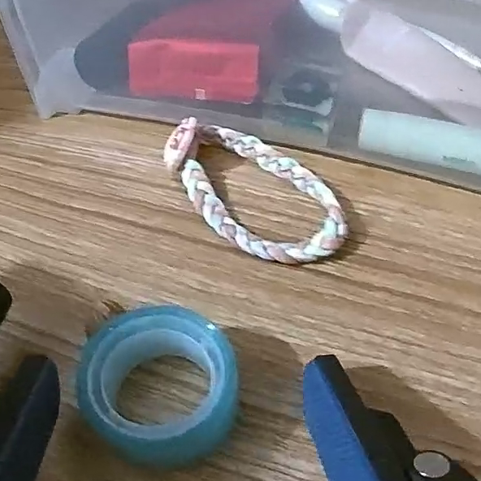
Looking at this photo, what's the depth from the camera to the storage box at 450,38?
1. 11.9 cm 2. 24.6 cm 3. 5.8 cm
1

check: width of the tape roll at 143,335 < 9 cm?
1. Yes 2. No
1

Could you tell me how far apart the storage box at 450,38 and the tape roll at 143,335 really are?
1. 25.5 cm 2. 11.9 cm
2

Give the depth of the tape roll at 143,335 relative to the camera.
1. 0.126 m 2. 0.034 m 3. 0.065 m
1

